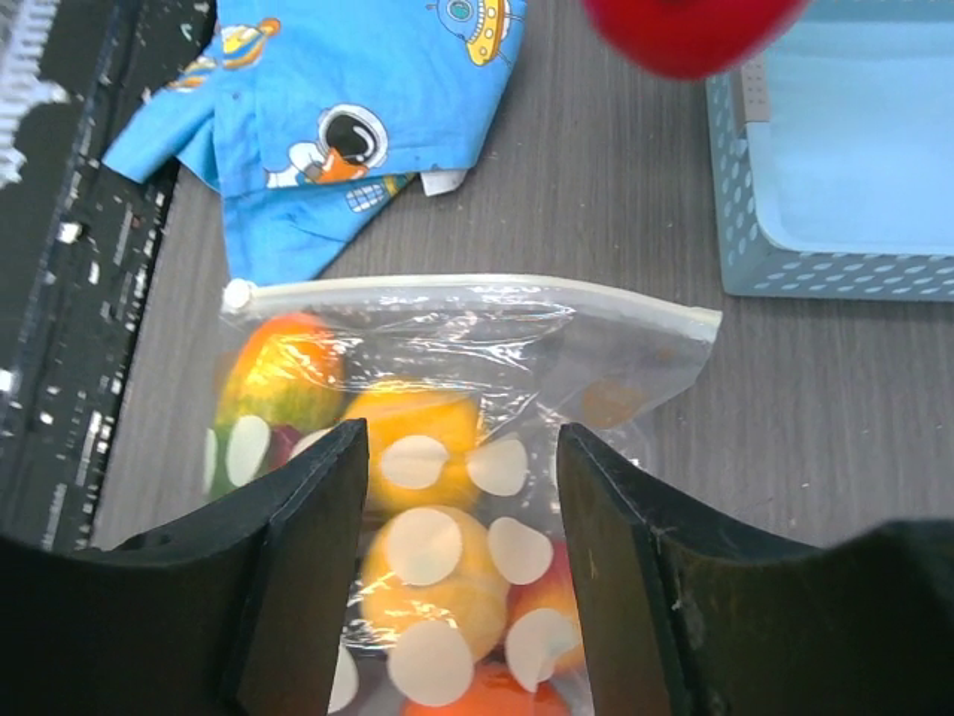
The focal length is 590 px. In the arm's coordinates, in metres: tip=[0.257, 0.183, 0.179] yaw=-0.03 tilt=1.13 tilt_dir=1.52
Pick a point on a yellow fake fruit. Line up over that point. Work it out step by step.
Yellow fake fruit: pixel (425, 428)
Going straight down, the gripper lands at: (452, 468)
Offset right in the picture ≈ -0.012 m
Offset up in the picture ≈ 0.017 m
Picture right, in the arm's axes = (cos(yaw), sin(yaw)) = (cos(-0.03), sin(-0.03)) = (1.000, -0.030)
Picture up, in the arm's axes = (-sin(yaw), cos(yaw)) = (0.030, 1.000)
Move = offset right × picture right + offset up × picture up = -0.012 × (1.000, -0.030) + 0.017 × (0.030, 1.000) = (-0.011, 0.017) m
New position = tip + move = (0.257, 0.183) + (-0.011, 0.017) = (0.246, 0.200) m
Length of the move = √((-0.011)² + 0.017²) = 0.02025 m
Lined up before moving (within 0.02 m)? 0.02025 ≥ 0.02, so no
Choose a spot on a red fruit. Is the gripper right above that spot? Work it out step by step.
Red fruit: pixel (680, 38)
Going straight down, the gripper lands at: (452, 468)
Offset right in the picture ≈ 0.064 m
Offset up in the picture ≈ 0.114 m
Picture right, in the arm's axes = (cos(yaw), sin(yaw)) = (cos(-0.03), sin(-0.03)) = (1.000, -0.030)
Picture up, in the arm's axes = (-sin(yaw), cos(yaw)) = (0.030, 1.000)
Move = offset right × picture right + offset up × picture up = 0.064 × (1.000, -0.030) + 0.114 × (0.030, 1.000) = (0.067, 0.112) m
New position = tip + move = (0.257, 0.183) + (0.067, 0.112) = (0.324, 0.295) m
Length of the move = √(0.067² + 0.112²) = 0.131 m
Lined up (within 0.02 m)? 0.131 ≥ 0.02, so no
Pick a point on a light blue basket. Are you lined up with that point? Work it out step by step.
Light blue basket: pixel (832, 127)
Going straight down, the gripper lands at: (452, 468)
Offset right in the picture ≈ 0.235 m
Offset up in the picture ≈ 0.212 m
Picture right, in the arm's axes = (cos(yaw), sin(yaw)) = (cos(-0.03), sin(-0.03)) = (1.000, -0.030)
Picture up, in the arm's axes = (-sin(yaw), cos(yaw)) = (0.030, 1.000)
Move = offset right × picture right + offset up × picture up = 0.235 × (1.000, -0.030) + 0.212 × (0.030, 1.000) = (0.241, 0.205) m
New position = tip + move = (0.257, 0.183) + (0.241, 0.205) = (0.498, 0.388) m
Length of the move = √(0.241² + 0.205²) = 0.316 m
Lined up (within 0.02 m)? 0.316 ≥ 0.02, so no
